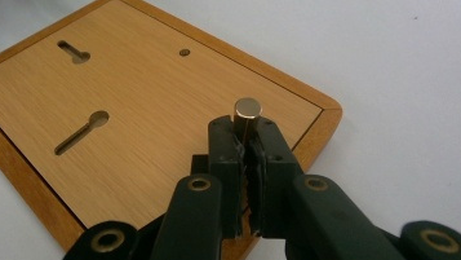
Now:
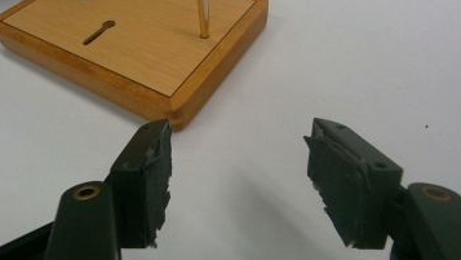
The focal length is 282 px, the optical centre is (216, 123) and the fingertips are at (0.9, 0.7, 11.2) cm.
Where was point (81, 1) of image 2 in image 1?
[73, 67]
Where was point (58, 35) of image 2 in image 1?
[26, 127]
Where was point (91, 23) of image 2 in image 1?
[75, 112]
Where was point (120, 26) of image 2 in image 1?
[114, 126]
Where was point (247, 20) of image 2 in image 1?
[307, 146]
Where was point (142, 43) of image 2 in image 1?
[138, 169]
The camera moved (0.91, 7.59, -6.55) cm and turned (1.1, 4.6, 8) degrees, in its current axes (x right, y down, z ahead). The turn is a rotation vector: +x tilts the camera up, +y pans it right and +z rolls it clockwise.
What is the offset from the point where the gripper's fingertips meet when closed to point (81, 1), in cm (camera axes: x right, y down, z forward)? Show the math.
Same point in image 1: (73, 67)
Lens distortion: small
Corrected for the turn = (73, 67) rotated by (-1.1, -4.6, -8) degrees = (37, 93)
Shift in y = 93 - 1 = 92 px
Pixels from centre = 93 - 123 = -30 px
Depth = (focal length × move down - pixels from centre × move ahead) / shift = (282 × 7.59 - (-30) × (-6.55)) / 92 = (2140.38 - 196.5) / 92 = 1943.88 / 92 = 21.1 cm
Right of the camera = (x - centre x) × depth / focal length = (81 - 216) × 21.1 / 282 = -10.1 cm
Down from the camera = (y - centre y) × depth / focal length = (1 - 123) × 21.1 / 282 = -9.1 cm
From the fingertips = (right, down, depth) - fingertips = (-10.1, -9.1, 21.1) - (0.9, 0.7, 11.2) = (-11.0, -9.8, 9.9) cm
Between the fingers? no
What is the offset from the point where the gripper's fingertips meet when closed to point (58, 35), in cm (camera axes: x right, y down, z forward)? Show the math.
Same point in image 1: (26, 127)
Lens distortion: small
Corrected for the turn = (26, 127) rotated by (-1.1, -4.6, -8) degrees = (-6, 162)
Shift in y = 162 - 35 = 127 px
Pixels from centre = 162 - 123 = 39 px
Depth = (focal length × move down - pixels from centre × move ahead) / shift = (282 × 7.59 - 39 × (-6.55)) / 127 = (2140.38 - (-255.45)) / 127 = 2395.83 / 127 = 18.9 cm
Right of the camera ≈ -10.7 cm
Down from the camera ≈ -6.0 cm
From the fingertips = (right, down, depth) - fingertips = (-10.7, -6.0, 18.9) - (0.9, 0.7, 11.2) = (-11.6, -6.7, 7.7) cm
Between the fingers? no
